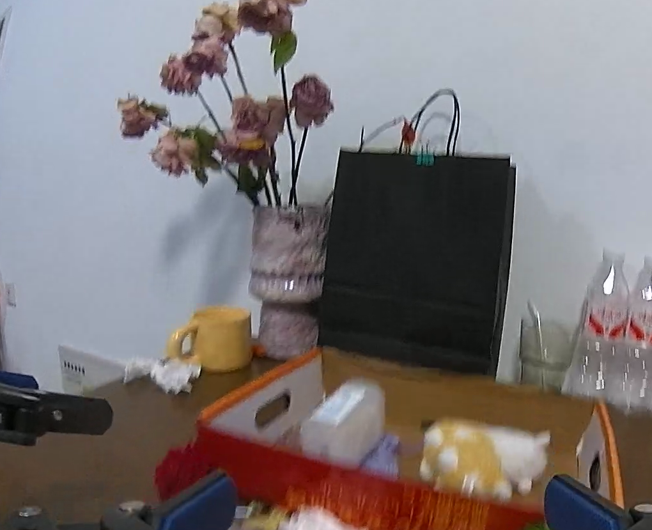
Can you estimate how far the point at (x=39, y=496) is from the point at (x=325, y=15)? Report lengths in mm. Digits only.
835
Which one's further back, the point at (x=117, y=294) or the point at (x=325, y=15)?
point at (x=117, y=294)
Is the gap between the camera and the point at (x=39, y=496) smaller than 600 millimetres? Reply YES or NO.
YES.
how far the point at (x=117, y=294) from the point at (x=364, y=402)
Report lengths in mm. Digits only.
907
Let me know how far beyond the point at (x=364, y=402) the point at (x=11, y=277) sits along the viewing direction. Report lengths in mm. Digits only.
1037
